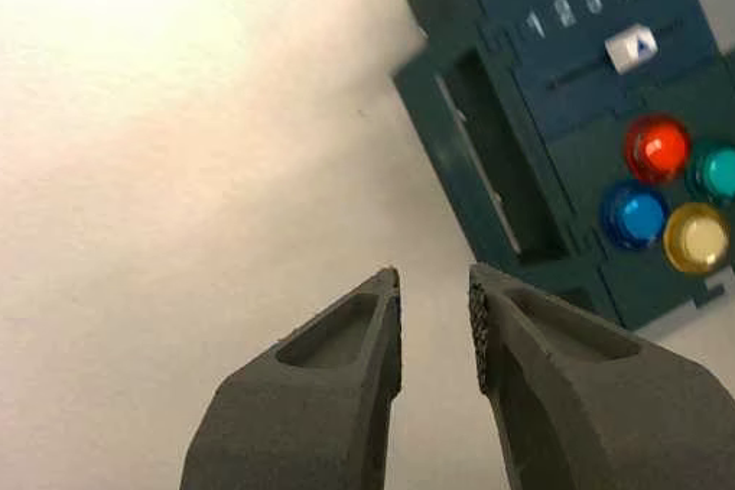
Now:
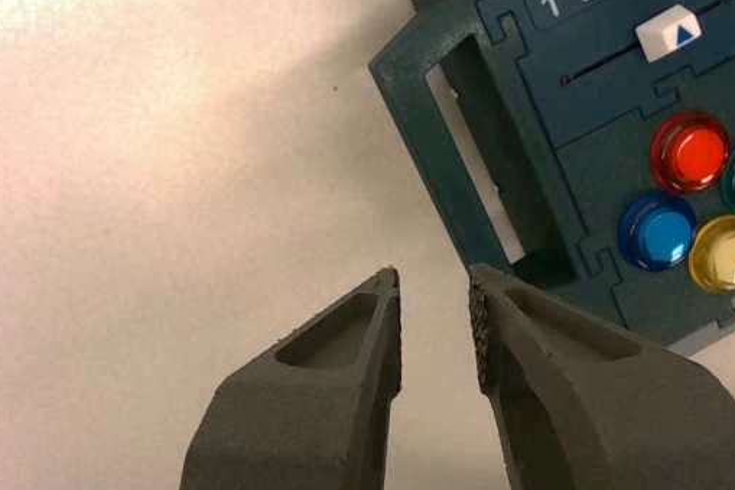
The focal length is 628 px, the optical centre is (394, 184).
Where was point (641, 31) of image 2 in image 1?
[609, 43]
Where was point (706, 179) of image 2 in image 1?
[673, 171]
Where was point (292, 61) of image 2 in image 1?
[324, 90]
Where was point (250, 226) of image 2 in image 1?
[283, 231]
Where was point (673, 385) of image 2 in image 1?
on the gripper
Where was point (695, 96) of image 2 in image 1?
[658, 101]
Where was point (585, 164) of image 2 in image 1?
[570, 155]
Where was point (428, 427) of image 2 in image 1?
[440, 432]
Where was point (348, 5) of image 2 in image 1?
[373, 47]
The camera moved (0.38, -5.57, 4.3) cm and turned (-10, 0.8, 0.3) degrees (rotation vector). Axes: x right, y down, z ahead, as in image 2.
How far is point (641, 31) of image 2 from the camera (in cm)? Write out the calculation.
In image 1: (609, 43)
Lens distortion: small
Corrected for the turn = (609, 43) rotated by (10, -0.8, -0.3) degrees = (610, -78)
Disparity in y = -78 - 31 = -109 px
Pixels from centre = -78 - 184 = -262 px
Depth = (focal length * move down - pixels from centre * move ahead) / disparity = (628 * (-5.57) - (-262) * 4.3) / (-109) = (-3497.96 - (-1126.6)) / (-109) = -2371.36 / (-109) = 21.8 cm
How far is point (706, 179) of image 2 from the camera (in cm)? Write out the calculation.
In image 1: (673, 171)
Lens distortion: small
Corrected for the turn = (673, 171) rotated by (10, -0.8, -0.3) degrees = (667, 59)
Disparity in y = 59 - 179 = -120 px
Pixels from centre = 59 - 184 = -125 px
Depth = (focal length * move down - pixels from centre * move ahead) / disparity = (628 * (-5.57) - (-125) * 4.3) / (-120) = (-3497.96 - (-537.5)) / (-120) = -2960.46 / (-120) = 24.7 cm
